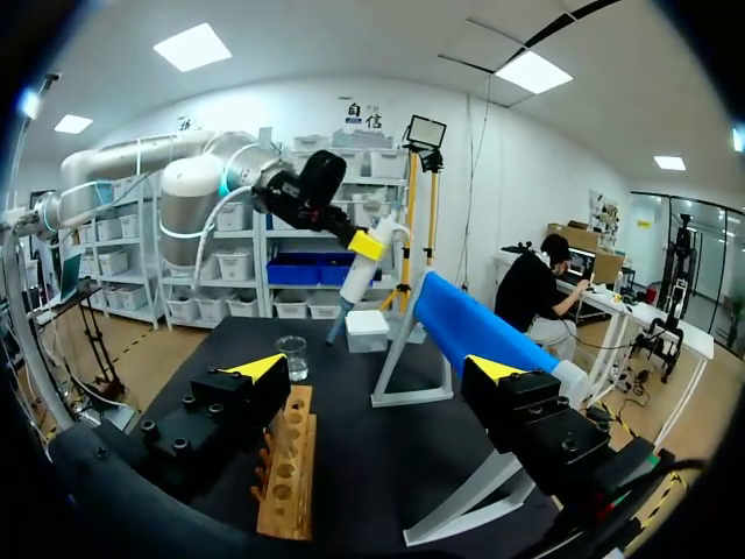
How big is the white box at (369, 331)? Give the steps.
Real size ≈ 10.2 cm
Opposite edges: (347, 331), (388, 331)
Size in the image = 388 - 347 = 41 px
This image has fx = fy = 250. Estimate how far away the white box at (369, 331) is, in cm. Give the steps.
Distance = focal length · real size / size in the image = 250 · 10.2 / 41 = 62.2 cm
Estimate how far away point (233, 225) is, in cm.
174.1
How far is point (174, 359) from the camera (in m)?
1.413
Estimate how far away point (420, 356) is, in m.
0.595
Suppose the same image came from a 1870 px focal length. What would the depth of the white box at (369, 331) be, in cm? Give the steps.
Distance = focal length · real size / size in the image = 1870 · 10.2 / 41 = 465.2 cm
